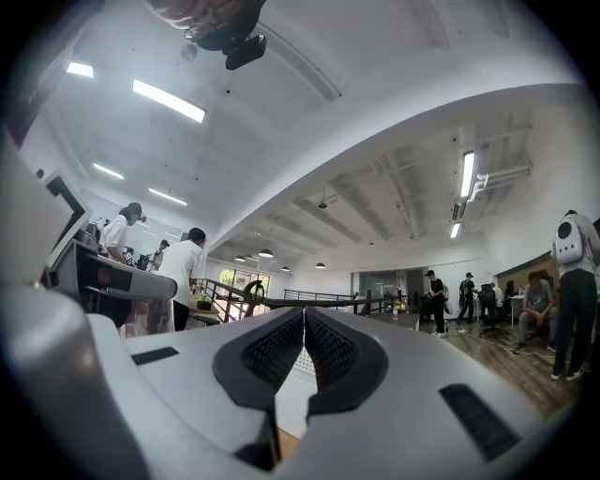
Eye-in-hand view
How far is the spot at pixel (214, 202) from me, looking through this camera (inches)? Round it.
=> roughly 186 in
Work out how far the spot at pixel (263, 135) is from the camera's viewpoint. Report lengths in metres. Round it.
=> roughly 2.33 m
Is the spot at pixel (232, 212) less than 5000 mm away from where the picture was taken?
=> yes
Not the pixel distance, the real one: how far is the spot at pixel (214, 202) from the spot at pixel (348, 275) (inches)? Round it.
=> roughly 257 in
